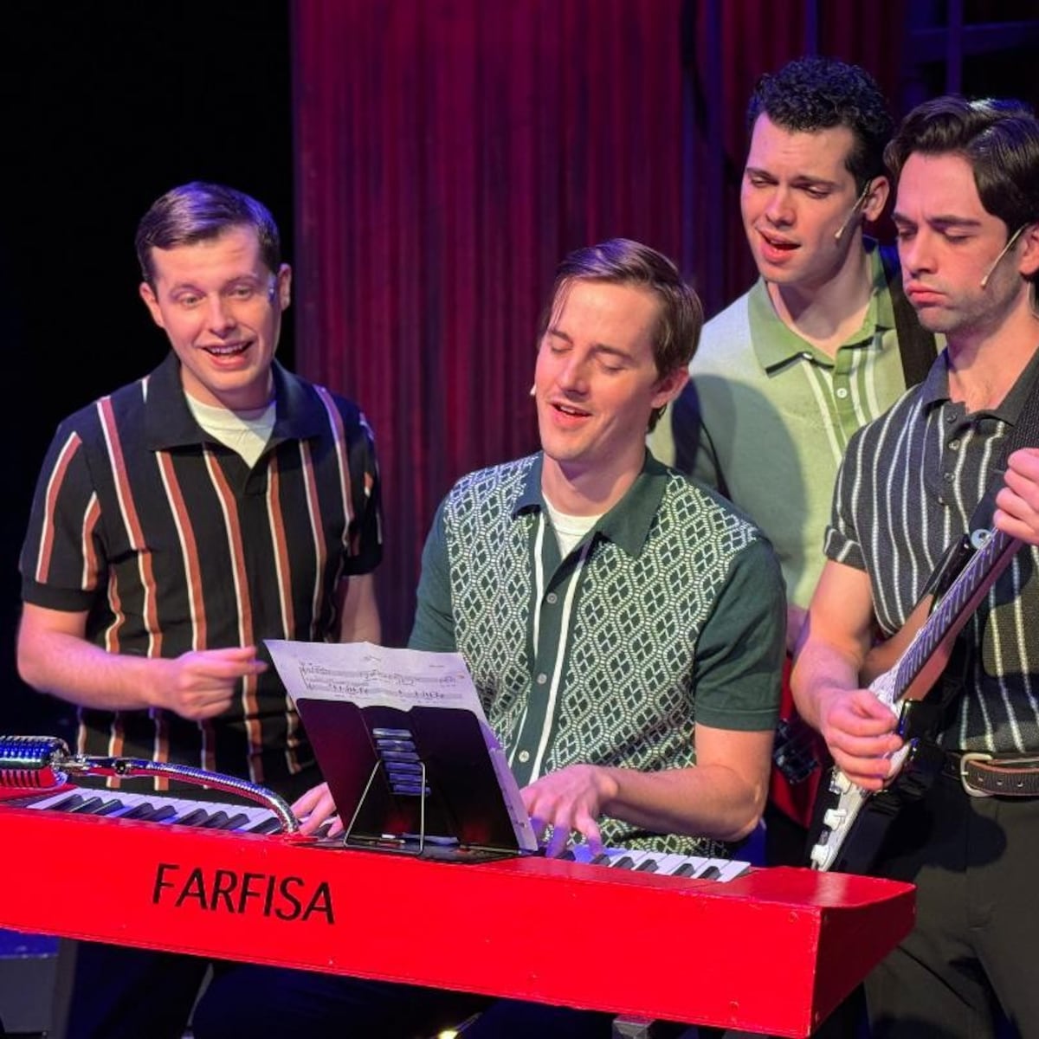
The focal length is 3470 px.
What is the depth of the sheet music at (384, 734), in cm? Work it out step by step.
Edges: (267, 642), (536, 850)
Real size: about 41.4 cm
Size in pixels = sqrt((536 - 267)^2 + (850 - 642)^2) = 340 px
Depth = focal length * real size / size in pixels = 3470 * 41.4 / 340 = 422.5 cm
